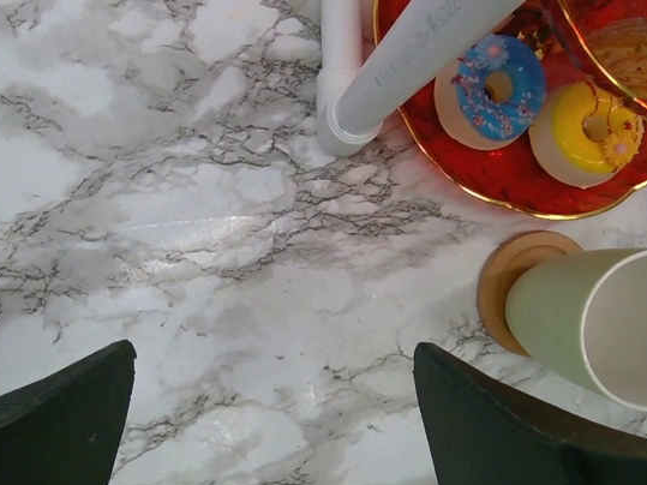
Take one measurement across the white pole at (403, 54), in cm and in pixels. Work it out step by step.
Real span ≈ 2.3 cm
Endpoints: (387, 35), (428, 81)
Apparent span = √((428 - 387)² + (81 - 35)²) = 62 px
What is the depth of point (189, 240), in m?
0.31
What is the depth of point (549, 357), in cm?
26.9
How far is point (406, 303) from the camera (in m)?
0.33
